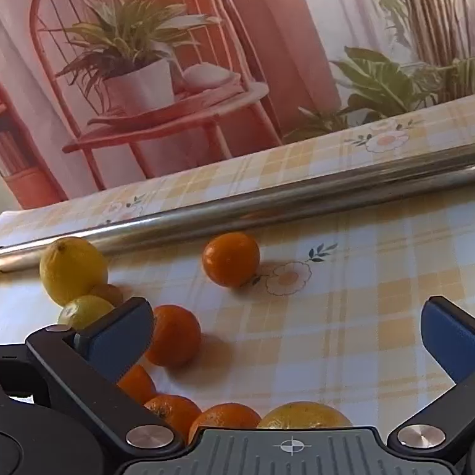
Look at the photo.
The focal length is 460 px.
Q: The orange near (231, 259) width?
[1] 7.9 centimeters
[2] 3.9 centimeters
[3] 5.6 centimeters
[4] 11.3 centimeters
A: [2] 3.9 centimeters
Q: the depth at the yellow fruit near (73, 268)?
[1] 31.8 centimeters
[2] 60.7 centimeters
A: [1] 31.8 centimeters
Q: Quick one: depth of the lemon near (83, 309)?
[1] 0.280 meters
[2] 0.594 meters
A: [1] 0.280 meters
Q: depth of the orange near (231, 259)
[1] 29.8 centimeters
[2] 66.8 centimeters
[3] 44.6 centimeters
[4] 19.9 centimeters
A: [1] 29.8 centimeters
